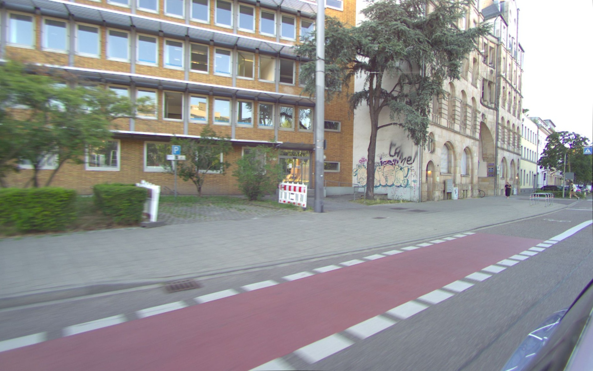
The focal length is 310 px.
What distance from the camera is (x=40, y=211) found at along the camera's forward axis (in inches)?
274

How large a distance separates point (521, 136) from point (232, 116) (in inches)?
1695

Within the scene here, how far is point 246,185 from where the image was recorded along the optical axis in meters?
16.2

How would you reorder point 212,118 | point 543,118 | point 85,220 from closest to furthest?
point 85,220 → point 212,118 → point 543,118

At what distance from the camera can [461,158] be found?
85.7 feet

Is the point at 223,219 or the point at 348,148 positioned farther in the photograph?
the point at 348,148

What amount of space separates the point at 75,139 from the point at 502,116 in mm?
40689

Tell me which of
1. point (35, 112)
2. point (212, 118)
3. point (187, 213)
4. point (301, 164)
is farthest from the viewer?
point (212, 118)

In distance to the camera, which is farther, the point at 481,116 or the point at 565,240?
the point at 481,116

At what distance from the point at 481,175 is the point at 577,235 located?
1222 inches

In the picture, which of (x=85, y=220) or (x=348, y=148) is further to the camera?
(x=348, y=148)

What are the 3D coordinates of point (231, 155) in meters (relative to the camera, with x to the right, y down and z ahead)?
(-4.07, -1.71, 20.48)

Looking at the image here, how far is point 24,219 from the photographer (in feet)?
22.2

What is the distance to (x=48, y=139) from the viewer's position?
8200mm

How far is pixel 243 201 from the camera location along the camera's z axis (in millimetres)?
15912

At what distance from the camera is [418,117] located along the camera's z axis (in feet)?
51.6

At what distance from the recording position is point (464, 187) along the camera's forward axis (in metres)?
26.5

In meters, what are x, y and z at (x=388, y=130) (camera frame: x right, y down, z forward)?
(7.00, -3.61, 22.47)

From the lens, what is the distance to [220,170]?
20250 millimetres

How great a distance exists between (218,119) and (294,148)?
5.61m

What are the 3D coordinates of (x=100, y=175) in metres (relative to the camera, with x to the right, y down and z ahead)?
(-11.12, -0.36, 17.74)

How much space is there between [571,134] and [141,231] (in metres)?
51.5

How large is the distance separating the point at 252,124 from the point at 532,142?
50537 mm
